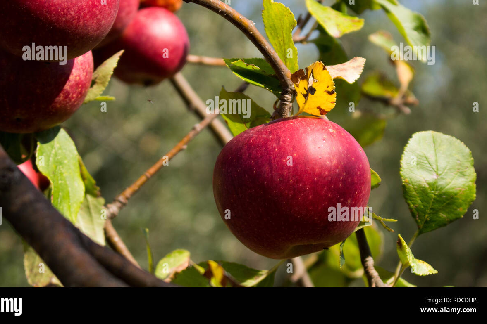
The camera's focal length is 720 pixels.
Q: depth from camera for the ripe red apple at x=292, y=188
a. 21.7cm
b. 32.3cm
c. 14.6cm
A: b. 32.3cm
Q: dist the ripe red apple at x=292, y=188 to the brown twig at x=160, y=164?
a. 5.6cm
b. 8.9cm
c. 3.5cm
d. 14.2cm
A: d. 14.2cm
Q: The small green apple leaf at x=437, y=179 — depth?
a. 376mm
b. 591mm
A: a. 376mm
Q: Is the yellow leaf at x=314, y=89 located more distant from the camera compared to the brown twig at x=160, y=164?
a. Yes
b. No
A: b. No
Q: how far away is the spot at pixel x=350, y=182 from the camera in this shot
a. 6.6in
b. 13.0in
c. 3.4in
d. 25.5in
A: b. 13.0in
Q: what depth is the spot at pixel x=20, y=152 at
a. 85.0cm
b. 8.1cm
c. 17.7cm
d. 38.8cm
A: d. 38.8cm
